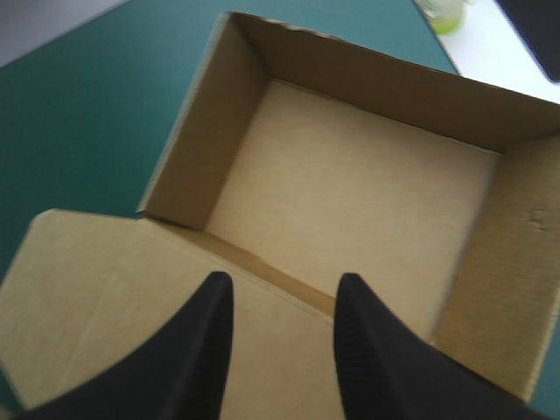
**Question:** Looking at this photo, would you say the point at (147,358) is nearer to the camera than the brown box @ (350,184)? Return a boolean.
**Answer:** True

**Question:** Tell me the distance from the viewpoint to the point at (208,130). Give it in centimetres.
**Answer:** 37.9

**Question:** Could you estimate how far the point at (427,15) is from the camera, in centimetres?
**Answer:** 44.4

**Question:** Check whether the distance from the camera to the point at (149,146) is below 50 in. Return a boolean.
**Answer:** True

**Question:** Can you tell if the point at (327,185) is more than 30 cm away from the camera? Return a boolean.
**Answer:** True

